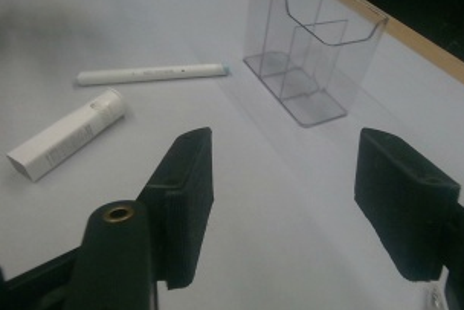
(1) need width of the short white tube seen at <66, 135>
I need it in inches. Answer in a sentence.
Solution: The breadth of the short white tube seen at <66, 135> is about 1.0 in.
(2) From end to end, how long is the short white tube seen at <66, 135> (inches)? Answer in a sentence.
Solution: Along its longest axis, the short white tube seen at <66, 135> measures 3.4 in.
(3) Depth reading at the white pen seen at <150, 72> (inches)? Answer in a sentence.
Solution: The depth of the white pen seen at <150, 72> is 12.7 in.
(4) Report the point-to-point distance between the white pen seen at <150, 72> and the short white tube seen at <66, 135>. I need it in inches. Answer in a sentence.
Solution: The distance separating the white pen seen at <150, 72> and the short white tube seen at <66, 135> is roughly 4.3 in.
(5) The short white tube seen at <66, 135> is how far from the camera (inches)? Answer in a sentence.
Solution: The camera is separated from the short white tube seen at <66, 135> by 9.4 in.
